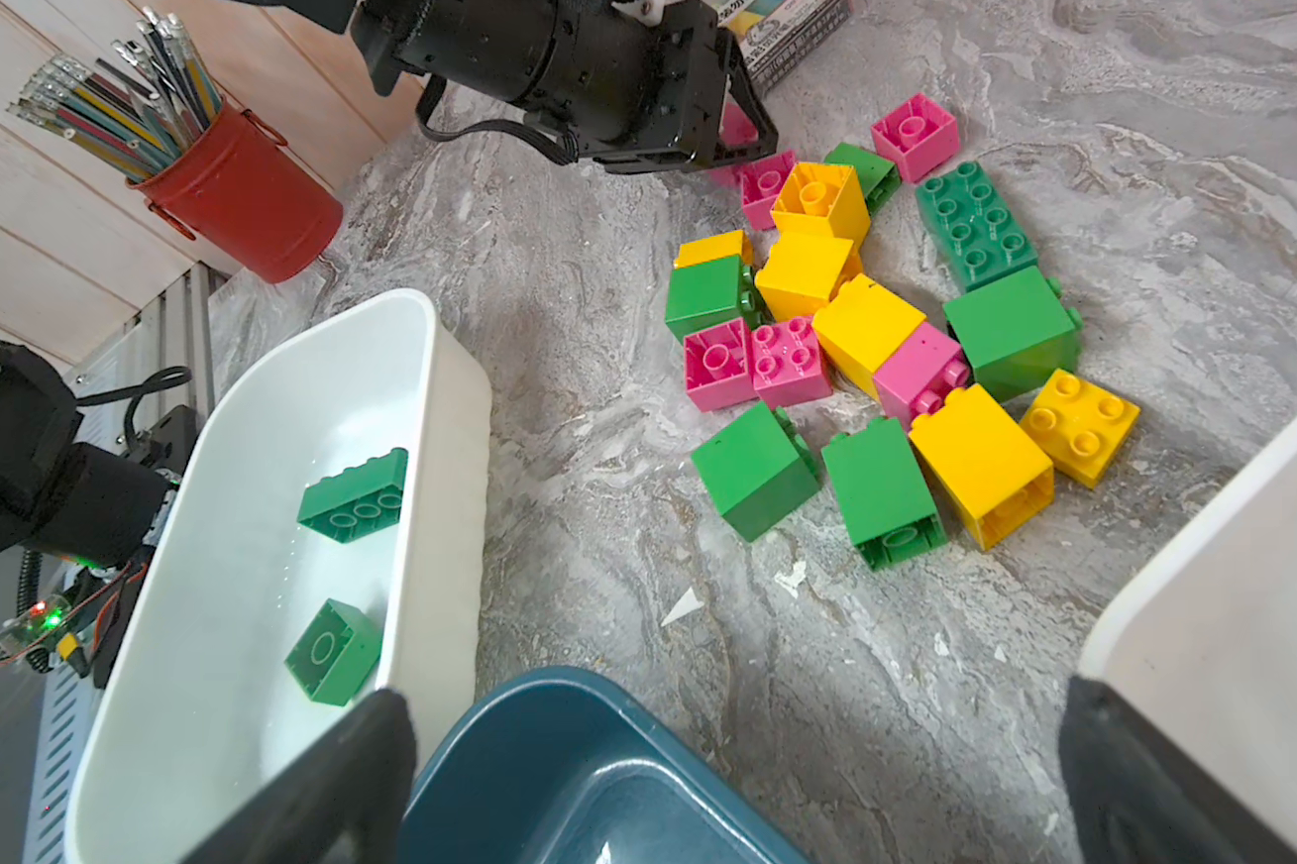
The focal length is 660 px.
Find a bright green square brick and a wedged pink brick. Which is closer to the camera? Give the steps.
Bright green square brick: at (890, 514), depth ≈ 23.4 cm
Wedged pink brick: at (791, 370), depth ≈ 29.8 cm
Depths: 23.4 < 29.8
Closer: bright green square brick
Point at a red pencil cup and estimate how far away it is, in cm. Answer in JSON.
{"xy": [236, 192], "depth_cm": 52.4}
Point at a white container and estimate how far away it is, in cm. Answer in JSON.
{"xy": [203, 720], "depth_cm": 31.7}
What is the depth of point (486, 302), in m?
0.445
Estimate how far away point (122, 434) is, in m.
0.534
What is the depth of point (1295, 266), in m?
0.255
